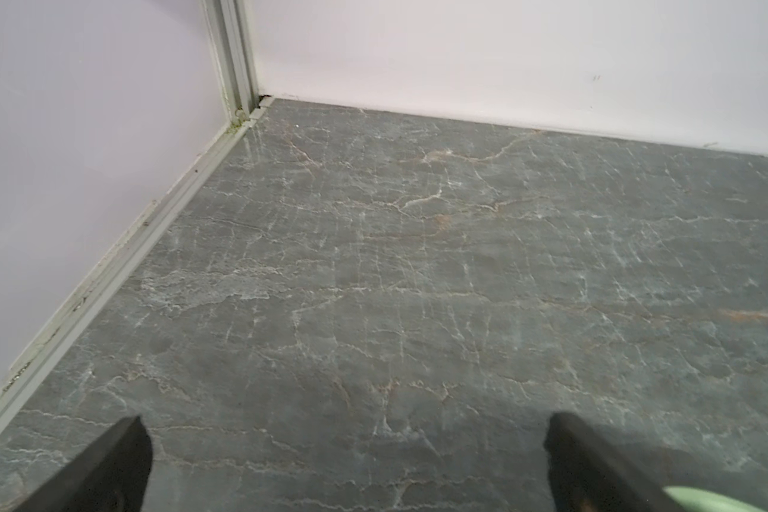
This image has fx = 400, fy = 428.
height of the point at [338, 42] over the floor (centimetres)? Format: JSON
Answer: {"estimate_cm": 5.8}
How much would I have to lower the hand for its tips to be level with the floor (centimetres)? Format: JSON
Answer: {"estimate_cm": 12.8}
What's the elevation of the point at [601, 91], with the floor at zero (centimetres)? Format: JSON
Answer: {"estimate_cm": 3.0}
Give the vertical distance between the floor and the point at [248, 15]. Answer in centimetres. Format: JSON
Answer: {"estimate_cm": 7.9}
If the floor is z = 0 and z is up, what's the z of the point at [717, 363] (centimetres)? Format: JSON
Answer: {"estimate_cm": 0.0}
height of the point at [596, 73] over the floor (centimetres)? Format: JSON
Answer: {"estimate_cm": 4.7}
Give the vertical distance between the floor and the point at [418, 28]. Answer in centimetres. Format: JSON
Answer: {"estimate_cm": 7.7}
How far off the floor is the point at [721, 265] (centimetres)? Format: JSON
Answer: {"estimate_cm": 0.0}
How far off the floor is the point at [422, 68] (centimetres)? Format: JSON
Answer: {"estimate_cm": 3.8}
